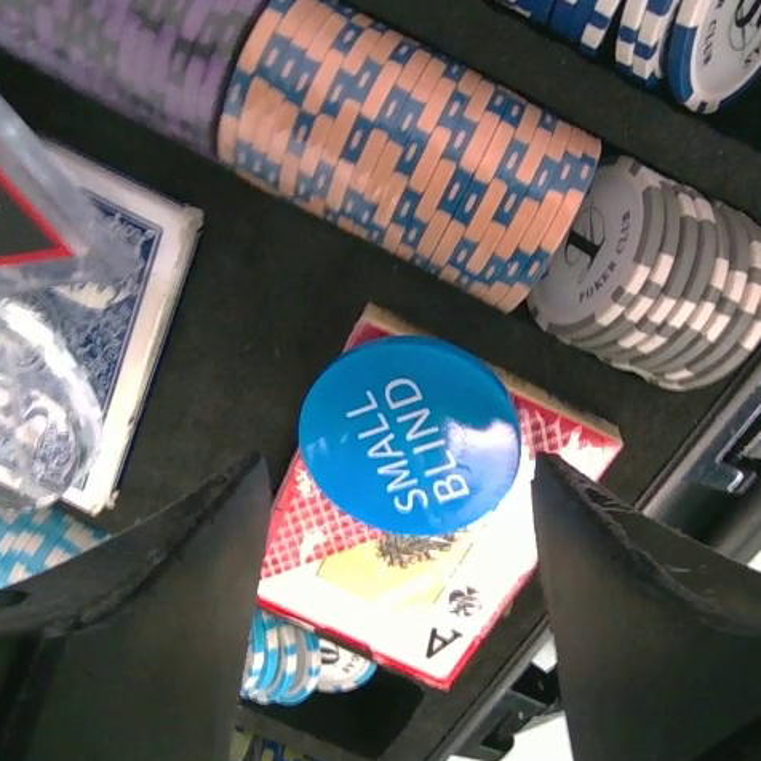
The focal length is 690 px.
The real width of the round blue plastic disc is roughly 49 mm.
